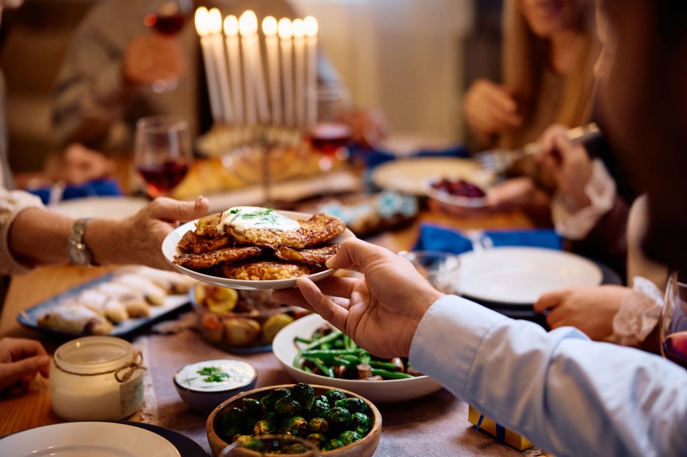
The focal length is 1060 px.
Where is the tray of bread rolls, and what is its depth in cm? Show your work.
Position in the image: (111, 303)
Edges: (19, 322), (196, 283)
Size in pixels = √((196 − 19)² + (322 − 283)²) = 181 px
Physical size ≈ 23.9 cm
Distance = focal length × physical size ÷ size in pixels = 1060 × 23.9 ÷ 181 = 140.0 cm
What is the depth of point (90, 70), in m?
2.379
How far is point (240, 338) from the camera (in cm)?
132.2
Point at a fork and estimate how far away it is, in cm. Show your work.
Position in the image: (530, 148)
Edges: (480, 163), (598, 129)
Size in pixels = √((598 − 480)² + (163 − 129)²) = 123 px
Physical size ≈ 22.3 cm
Distance = focal length × physical size ÷ size in pixels = 1060 × 22.3 ÷ 123 = 192.2 cm
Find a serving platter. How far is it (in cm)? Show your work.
Position in the image: (239, 283)
Edges: (165, 258), (335, 269)
Size in pixels = √((335 − 165)² + (269 − 258)²) = 170 px
Physical size ≈ 17.8 cm
Distance = focal length × physical size ÷ size in pixels = 1060 × 17.8 ÷ 170 = 111.0 cm
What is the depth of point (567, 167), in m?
1.790
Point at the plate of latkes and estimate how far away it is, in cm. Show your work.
Position in the image: (255, 248)
Edges: (162, 252), (354, 235)
Size in pixels = √((354 − 162)² + (252 − 235)²) = 193 px
Physical size ≈ 20.9 cm
Distance = focal length × physical size ÷ size in pixels = 1060 × 20.9 ÷ 193 = 114.8 cm
